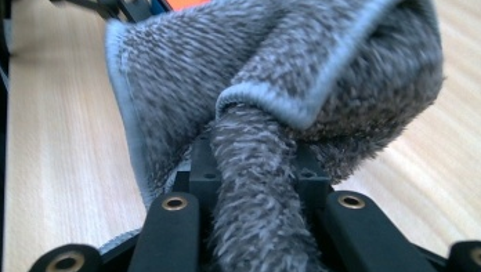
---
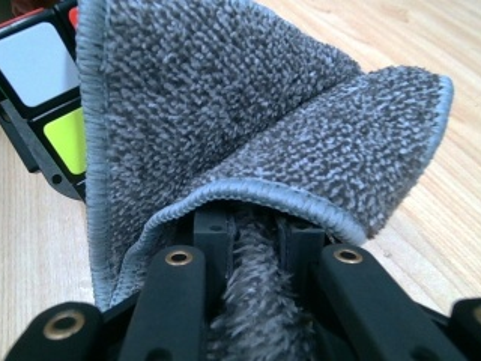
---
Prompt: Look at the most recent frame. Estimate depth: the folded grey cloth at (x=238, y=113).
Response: roughly 9.1 centimeters

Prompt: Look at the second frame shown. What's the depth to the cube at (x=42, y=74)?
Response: roughly 10.0 centimeters

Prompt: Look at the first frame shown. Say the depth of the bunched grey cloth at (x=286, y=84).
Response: roughly 8.2 centimeters

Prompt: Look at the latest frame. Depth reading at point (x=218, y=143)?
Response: roughly 9.2 centimeters

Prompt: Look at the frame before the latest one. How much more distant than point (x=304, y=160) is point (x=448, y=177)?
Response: roughly 11.8 centimeters

